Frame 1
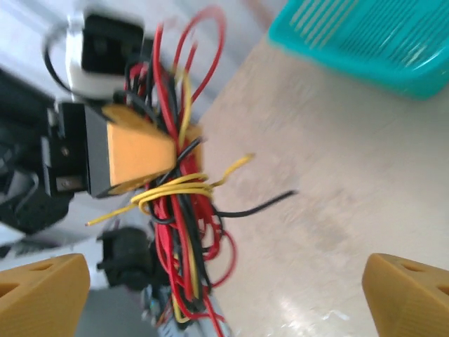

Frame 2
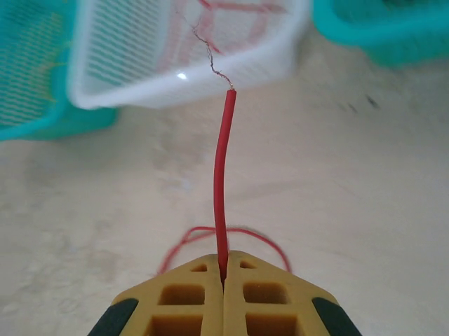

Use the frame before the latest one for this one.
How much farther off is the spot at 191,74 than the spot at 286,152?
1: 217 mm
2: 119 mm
1
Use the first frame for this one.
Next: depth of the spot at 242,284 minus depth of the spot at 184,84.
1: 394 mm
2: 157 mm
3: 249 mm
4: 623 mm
3
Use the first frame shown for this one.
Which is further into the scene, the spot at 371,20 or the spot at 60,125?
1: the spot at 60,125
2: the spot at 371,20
2
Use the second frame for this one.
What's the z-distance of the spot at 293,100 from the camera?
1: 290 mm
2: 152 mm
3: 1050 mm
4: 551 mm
1
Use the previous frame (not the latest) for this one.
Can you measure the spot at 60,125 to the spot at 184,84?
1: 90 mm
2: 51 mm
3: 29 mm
1
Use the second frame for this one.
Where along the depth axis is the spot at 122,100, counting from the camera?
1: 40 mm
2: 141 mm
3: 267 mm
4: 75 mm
3
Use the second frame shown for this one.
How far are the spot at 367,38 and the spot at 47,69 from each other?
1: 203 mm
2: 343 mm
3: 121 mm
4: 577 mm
4
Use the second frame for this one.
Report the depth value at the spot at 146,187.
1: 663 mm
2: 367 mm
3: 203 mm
2
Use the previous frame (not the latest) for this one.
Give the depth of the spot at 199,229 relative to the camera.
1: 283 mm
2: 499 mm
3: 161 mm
3
